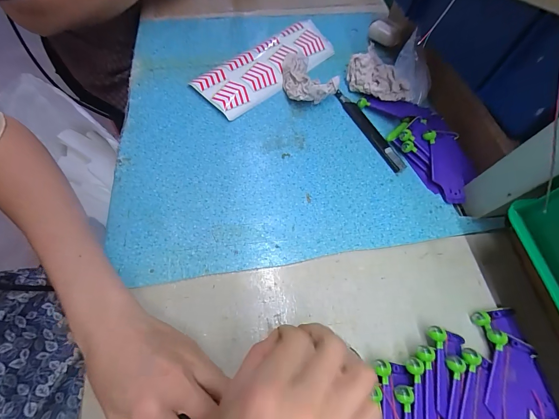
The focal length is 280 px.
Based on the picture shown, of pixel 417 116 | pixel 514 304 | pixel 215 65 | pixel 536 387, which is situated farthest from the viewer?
pixel 215 65

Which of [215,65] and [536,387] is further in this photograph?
[215,65]

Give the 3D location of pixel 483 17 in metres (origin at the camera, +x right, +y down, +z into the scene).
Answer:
(0.193, -0.184, 0.268)

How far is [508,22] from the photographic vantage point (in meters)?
0.257

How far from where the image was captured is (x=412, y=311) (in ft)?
0.941

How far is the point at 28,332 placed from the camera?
31.3 cm

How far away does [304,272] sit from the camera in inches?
11.55

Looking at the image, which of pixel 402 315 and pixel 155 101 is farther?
pixel 155 101

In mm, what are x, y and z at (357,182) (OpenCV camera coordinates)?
(94, -34, 343)

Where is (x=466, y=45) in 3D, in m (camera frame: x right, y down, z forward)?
(0.199, -0.176, 0.301)

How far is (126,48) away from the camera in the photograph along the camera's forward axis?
0.493m

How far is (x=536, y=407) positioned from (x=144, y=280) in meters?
0.370

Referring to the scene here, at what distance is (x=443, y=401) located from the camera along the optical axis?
0.789ft

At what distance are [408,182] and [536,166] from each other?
0.115 meters

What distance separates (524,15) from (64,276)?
1.475 feet

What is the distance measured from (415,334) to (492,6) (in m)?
0.310

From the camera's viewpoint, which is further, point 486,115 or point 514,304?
point 486,115

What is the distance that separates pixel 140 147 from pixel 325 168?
0.235m

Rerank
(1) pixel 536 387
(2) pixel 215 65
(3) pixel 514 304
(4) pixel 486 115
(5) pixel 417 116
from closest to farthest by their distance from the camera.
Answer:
1. (1) pixel 536 387
2. (3) pixel 514 304
3. (4) pixel 486 115
4. (5) pixel 417 116
5. (2) pixel 215 65

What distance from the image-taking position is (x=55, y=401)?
0.316 m

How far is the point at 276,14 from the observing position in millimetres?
469

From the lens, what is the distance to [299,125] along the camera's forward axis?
375 millimetres

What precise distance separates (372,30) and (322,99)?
0.552ft
